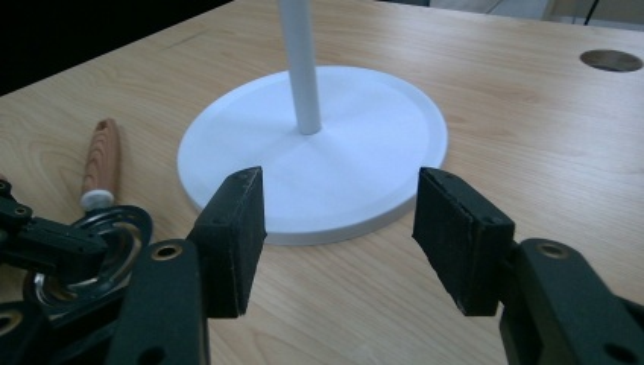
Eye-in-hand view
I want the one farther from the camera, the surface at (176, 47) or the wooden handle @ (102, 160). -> The surface at (176, 47)
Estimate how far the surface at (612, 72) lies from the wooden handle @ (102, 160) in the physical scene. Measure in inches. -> About 17.4 inches
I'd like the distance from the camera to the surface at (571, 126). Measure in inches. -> About 9.8 inches
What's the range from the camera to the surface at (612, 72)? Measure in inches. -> About 11.7 inches
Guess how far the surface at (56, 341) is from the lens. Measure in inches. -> About 2.4 inches
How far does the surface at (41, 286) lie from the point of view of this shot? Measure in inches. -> About 6.8 inches
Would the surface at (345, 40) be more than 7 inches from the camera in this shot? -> Yes
